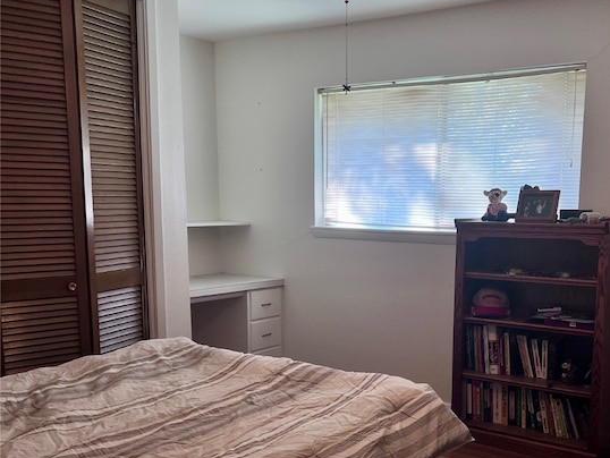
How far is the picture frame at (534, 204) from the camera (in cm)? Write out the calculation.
Edge pixels: (517, 205), (558, 204)
Real size ≈ 21.8 cm
Size in the image = √((558 - 517)² + (205 - 204)²) = 41 px
Focal length ≈ 650 px
Distance from the camera = focal length · real size / size in the image = 650 · 21.8 / 41 = 345.6 cm
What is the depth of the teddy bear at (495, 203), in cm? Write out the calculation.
Edge pixels: (495, 187), (495, 222)
Real size ≈ 18.7 cm
Size in the image = 222 - 187 = 35 px
Distance from the camera = focal length · real size / size in the image = 650 · 18.7 / 35 = 347.3 cm
